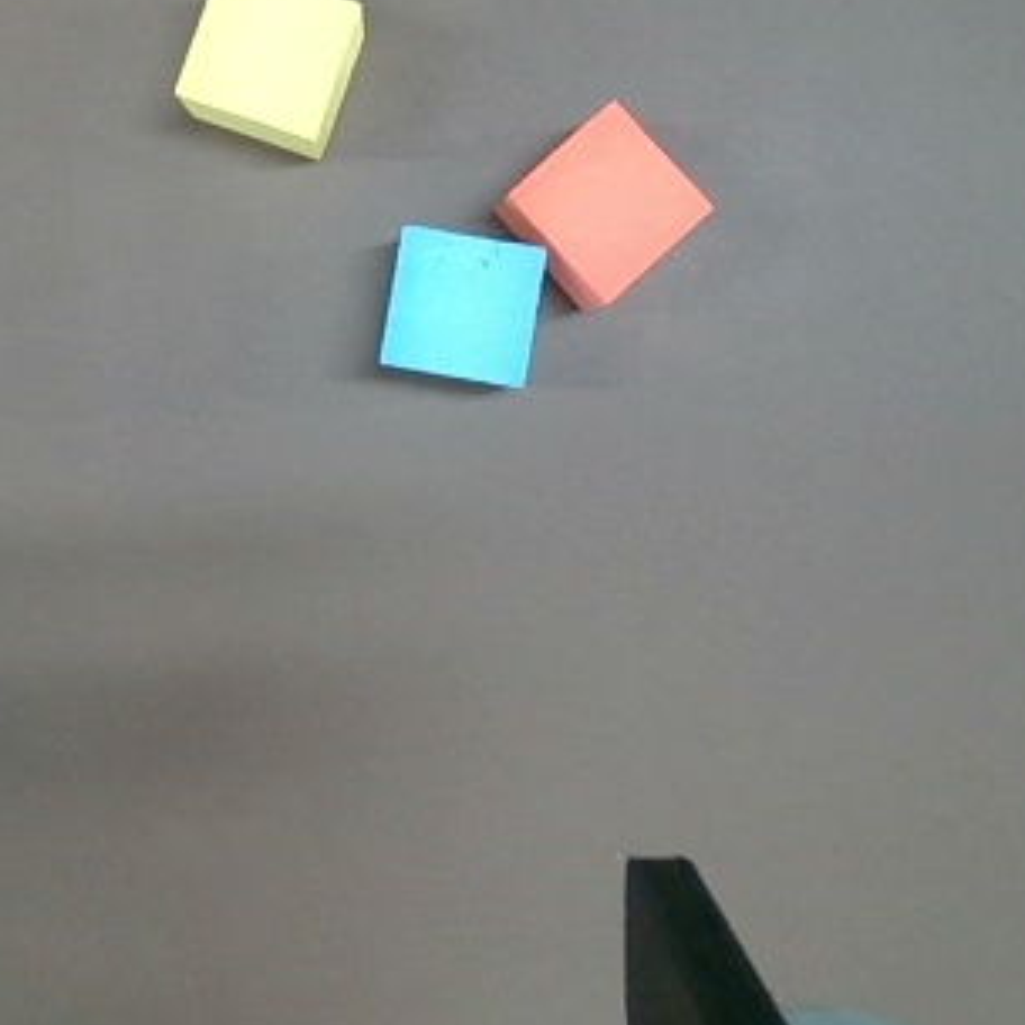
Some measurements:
How wide is the light blue block near [466, 288] from the gripper's point of view? Answer in a sentence.

That'd be about 5.8 cm.

Could you estimate how far the yellow cube near [271, 59] is from the camera? Tell me briefly.

Maybe 53.8 cm.

